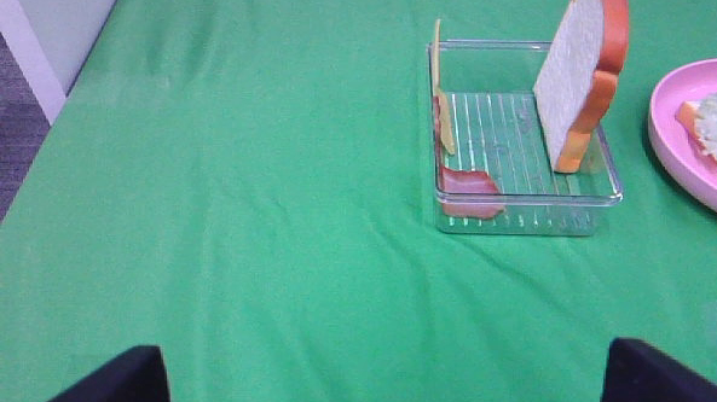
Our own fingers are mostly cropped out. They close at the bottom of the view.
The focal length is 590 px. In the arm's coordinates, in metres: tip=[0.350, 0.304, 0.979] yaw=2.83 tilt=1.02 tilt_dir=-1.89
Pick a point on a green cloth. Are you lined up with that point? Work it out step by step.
Green cloth: pixel (385, 379)
Where the gripper would land if lowered straight down: below the image
Gap right in the image ~ 0.010 m
Gap up in the image ~ 0.107 m
Image right, in the arm's axes = (cos(yaw), sin(yaw)) = (cos(2.83), sin(2.83)) = (-0.952, 0.307)
Image up, in the arm's axes = (-sin(yaw), cos(yaw)) = (-0.307, -0.952)
Move = gap right * image right + gap up * image up = 0.010 * (-0.952, 0.307) + 0.107 * (-0.307, -0.952) = (-0.042, -0.099) m
Target = tip + move = (0.350, 0.304) + (-0.042, -0.099) = (0.308, 0.205) m
Length of the move = sqrt((-0.042)**2 + (-0.099)**2) = 0.108 m
Lined up (within 0.02 m)? 0.108 >= 0.02, so no
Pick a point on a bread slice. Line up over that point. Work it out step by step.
Bread slice: pixel (576, 83)
Where the gripper would land if lowered straight down: below the image
Gap right in the image ~ 0.154 m
Gap up in the image ~ 0.322 m
Image right, in the arm's axes = (cos(yaw), sin(yaw)) = (cos(2.83), sin(2.83)) = (-0.952, 0.307)
Image up, in the arm's axes = (-sin(yaw), cos(yaw)) = (-0.307, -0.952)
Move = gap right * image right + gap up * image up = 0.154 * (-0.952, 0.307) + 0.322 * (-0.307, -0.952) = (-0.245, -0.259) m
Target = tip + move = (0.350, 0.304) + (-0.245, -0.259) = (0.105, 0.045) m
Length of the move = sqrt((-0.245)**2 + (-0.259)**2) = 0.357 m
Lined up before moving (within 0.02 m)? 0.357 >= 0.02, so no
